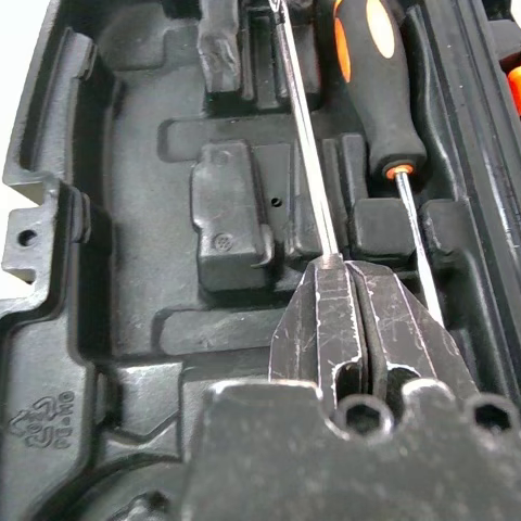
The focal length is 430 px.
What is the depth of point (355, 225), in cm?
12.9
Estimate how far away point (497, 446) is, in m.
0.042
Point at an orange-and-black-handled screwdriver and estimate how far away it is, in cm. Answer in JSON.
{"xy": [367, 33], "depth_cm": 15.4}
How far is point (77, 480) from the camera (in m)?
0.104
